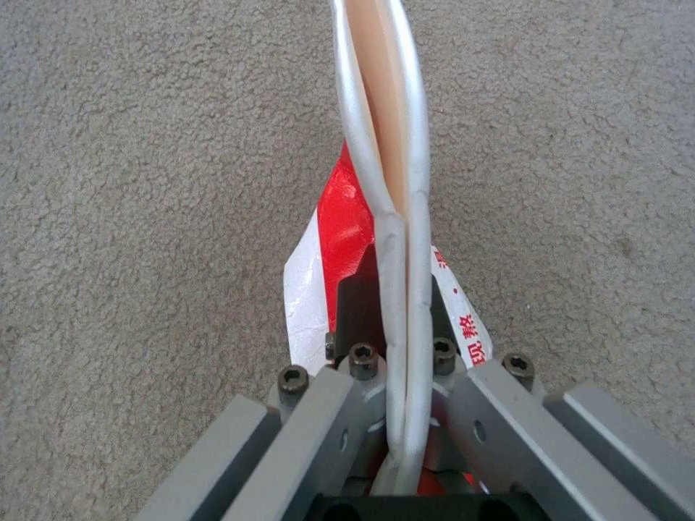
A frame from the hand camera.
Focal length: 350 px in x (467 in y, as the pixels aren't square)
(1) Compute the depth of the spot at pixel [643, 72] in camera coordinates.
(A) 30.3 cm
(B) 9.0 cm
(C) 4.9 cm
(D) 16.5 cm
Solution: (D) 16.5 cm
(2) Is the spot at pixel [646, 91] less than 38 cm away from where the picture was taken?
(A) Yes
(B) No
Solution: (A) Yes
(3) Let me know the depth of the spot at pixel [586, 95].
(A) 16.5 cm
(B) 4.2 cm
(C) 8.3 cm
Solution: (A) 16.5 cm
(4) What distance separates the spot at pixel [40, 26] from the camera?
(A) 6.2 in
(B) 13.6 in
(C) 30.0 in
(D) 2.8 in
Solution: (A) 6.2 in
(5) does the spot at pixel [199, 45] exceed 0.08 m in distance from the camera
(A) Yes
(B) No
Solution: (A) Yes
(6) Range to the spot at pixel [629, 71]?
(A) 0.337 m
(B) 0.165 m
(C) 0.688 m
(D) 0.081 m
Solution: (B) 0.165 m
